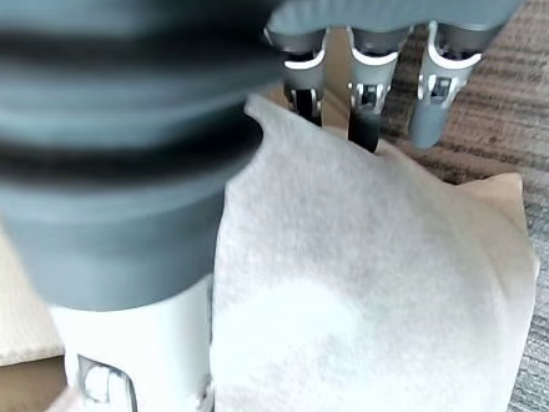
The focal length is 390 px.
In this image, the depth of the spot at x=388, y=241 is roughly 13.4cm.
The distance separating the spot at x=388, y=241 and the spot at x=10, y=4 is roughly 11.6cm.
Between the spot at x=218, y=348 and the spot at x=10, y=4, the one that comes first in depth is the spot at x=10, y=4.
